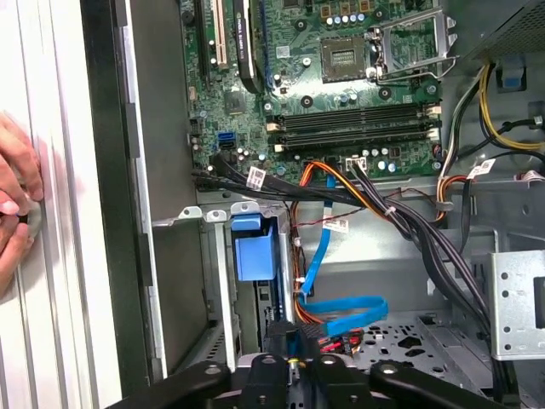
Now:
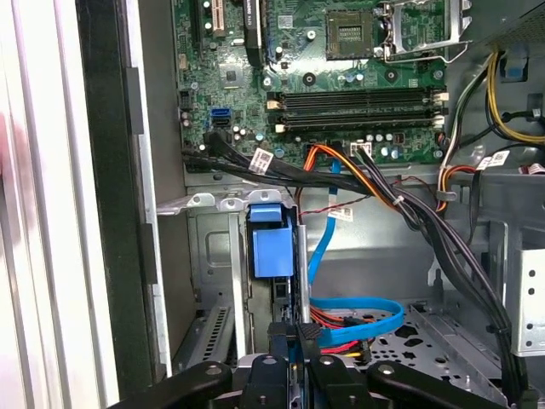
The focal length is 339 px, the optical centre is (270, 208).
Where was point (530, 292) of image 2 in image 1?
[504, 295]
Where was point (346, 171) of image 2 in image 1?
[340, 185]
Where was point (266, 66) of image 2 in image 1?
[266, 93]
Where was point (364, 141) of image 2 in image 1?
[360, 156]
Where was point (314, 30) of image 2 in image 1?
[309, 57]
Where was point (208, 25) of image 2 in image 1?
[213, 60]
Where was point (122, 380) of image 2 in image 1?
[123, 371]
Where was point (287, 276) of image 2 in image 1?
[268, 280]
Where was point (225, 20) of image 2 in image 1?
[228, 55]
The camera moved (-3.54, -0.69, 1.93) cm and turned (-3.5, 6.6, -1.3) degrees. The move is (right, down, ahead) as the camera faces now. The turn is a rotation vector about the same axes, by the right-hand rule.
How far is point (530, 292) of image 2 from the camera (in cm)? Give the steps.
In image 1: (504, 295)
Lens distortion: small
Corrected for the turn = (504, 295) rotated by (3.5, -6.6, 1.3) degrees = (446, 273)
Disparity in x = 446 - 530 = -84 px
Pixels from centre = 446 - 270 = 176 px
Depth = (focal length * move right - pixels from centre * move ahead) / disparity = (339 * (-3.54) - 176 * 1.93) / (-84) = (-1200.06 - 339.68) / (-84) = -1539.74 / (-84) = 18.3 cm
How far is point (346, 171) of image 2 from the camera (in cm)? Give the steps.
In image 1: (340, 185)
Lens distortion: small
Corrected for the turn = (340, 185) rotated by (3.5, -6.6, 1.3) degrees = (301, 166)
Disparity in x = 301 - 346 = -45 px
Pixels from centre = 301 - 270 = 31 px
Depth = (focal length * move right - pixels from centre * move ahead) / disparity = (339 * (-3.54) - 31 * 1.93) / (-45) = (-1200.06 - 59.83) / (-45) = -1259.89 / (-45) = 28.0 cm
